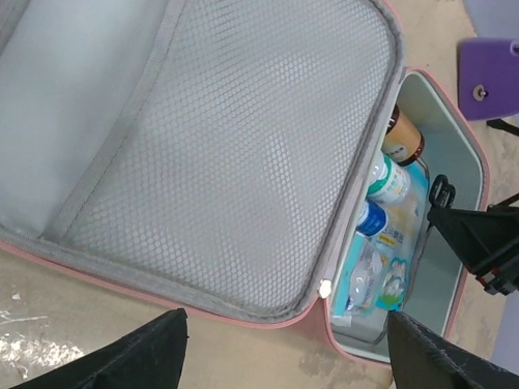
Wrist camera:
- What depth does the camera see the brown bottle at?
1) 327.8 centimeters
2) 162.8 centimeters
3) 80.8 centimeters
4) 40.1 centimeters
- 4)
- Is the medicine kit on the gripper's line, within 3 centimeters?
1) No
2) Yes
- 1)
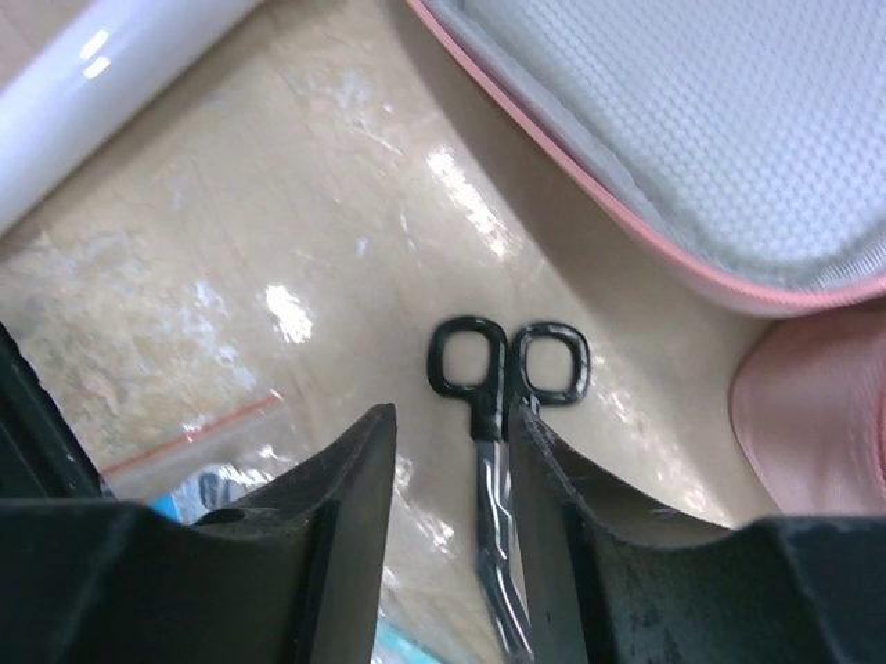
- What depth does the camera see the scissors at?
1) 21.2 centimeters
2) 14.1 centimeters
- 1)
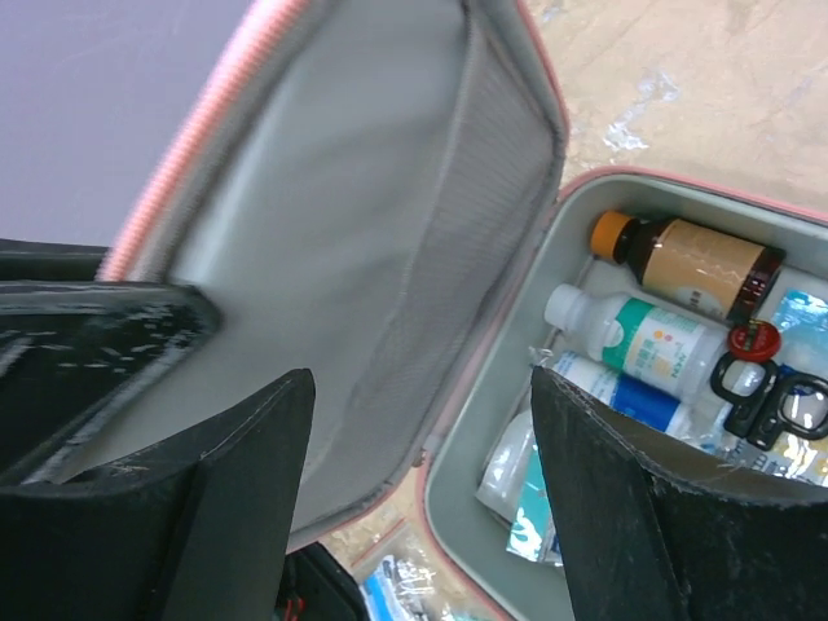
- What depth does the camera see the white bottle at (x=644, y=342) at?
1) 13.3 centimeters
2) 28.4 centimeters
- 2)
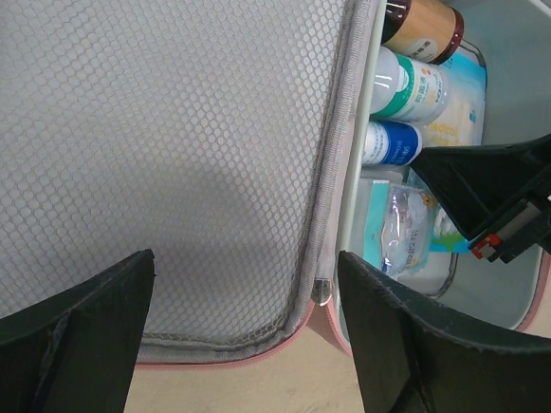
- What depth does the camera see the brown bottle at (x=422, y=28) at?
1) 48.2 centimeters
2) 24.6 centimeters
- 2)
